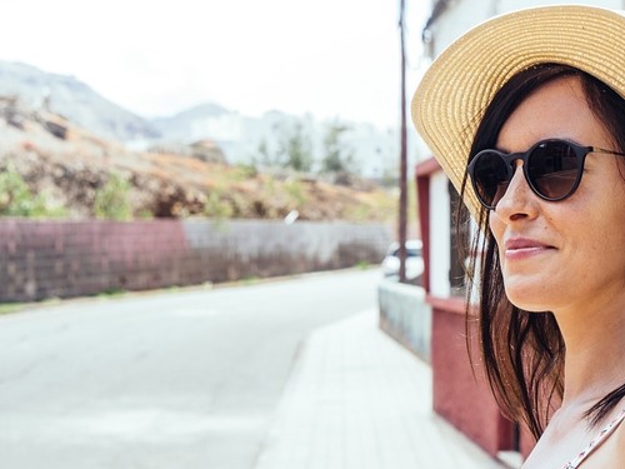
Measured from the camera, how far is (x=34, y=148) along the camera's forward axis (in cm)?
4811

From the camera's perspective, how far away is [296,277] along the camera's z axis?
1774 inches

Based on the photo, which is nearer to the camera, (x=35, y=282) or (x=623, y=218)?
(x=623, y=218)

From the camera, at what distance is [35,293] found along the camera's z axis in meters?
28.8

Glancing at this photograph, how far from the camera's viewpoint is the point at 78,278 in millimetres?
31097

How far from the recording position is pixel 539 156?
1.42 meters

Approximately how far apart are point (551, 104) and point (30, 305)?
2690cm

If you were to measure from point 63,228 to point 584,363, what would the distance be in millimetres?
30002

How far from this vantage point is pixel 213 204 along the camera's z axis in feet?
140

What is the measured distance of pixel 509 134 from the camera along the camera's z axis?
1529 mm

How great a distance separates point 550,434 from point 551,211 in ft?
1.13

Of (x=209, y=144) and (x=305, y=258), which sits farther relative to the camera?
(x=209, y=144)

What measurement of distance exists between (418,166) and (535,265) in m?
8.65

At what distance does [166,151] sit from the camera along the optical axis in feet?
220

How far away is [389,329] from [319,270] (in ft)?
98.2

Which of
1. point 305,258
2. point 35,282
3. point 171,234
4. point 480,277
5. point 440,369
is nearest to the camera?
point 480,277

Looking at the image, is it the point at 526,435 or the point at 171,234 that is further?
the point at 171,234

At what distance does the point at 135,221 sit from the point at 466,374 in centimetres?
2692

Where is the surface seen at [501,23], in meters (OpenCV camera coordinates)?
(0.28, -0.31, 1.58)

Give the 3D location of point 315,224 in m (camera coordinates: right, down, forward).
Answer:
(0.14, -0.44, 47.28)

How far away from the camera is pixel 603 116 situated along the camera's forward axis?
1418 mm

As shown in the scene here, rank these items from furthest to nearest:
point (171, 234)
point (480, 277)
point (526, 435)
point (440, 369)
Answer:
point (171, 234) > point (440, 369) > point (526, 435) > point (480, 277)

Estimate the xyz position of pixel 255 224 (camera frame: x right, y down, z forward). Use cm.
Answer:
(-221, -39, 4221)
